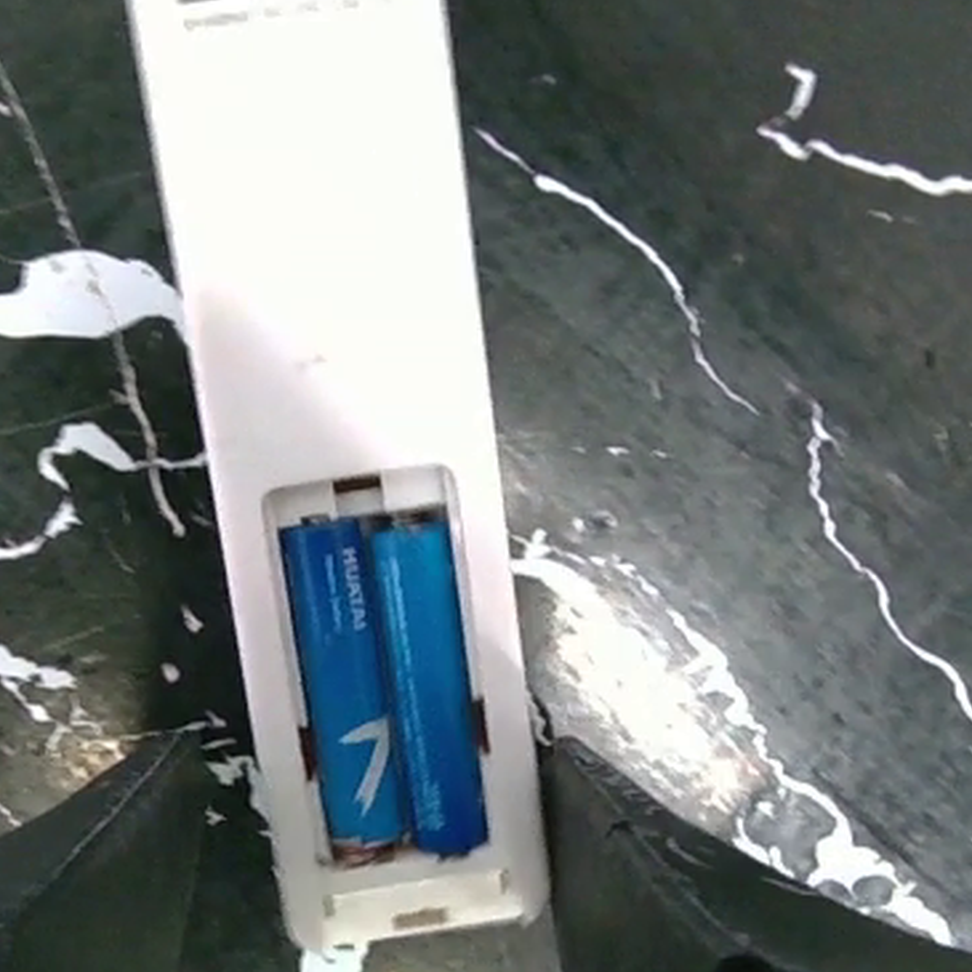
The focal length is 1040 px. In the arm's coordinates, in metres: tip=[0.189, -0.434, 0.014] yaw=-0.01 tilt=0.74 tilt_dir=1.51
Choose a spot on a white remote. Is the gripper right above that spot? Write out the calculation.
White remote: at (315, 302)
Spot straight below the gripper: (366, 762)
Offset right in the picture ≈ -0.007 m
Offset up in the picture ≈ 0.060 m
Picture right, in the arm's axes = (cos(yaw), sin(yaw)) = (cos(-0.01), sin(-0.01)) = (1.000, -0.010)
Picture up, in the arm's axes = (-sin(yaw), cos(yaw)) = (0.010, 1.000)
Move = offset right × picture right + offset up × picture up = -0.007 × (1.000, -0.010) + 0.060 × (0.010, 1.000) = (-0.006, 0.060) m
Target = tip + move = (0.189, -0.434) + (-0.006, 0.060) = (0.183, -0.374) m
Distance to move = √((-0.006)² + 0.060²) = 0.060 m
Lined up (within 0.02 m)? 0.060 ≥ 0.02, so no
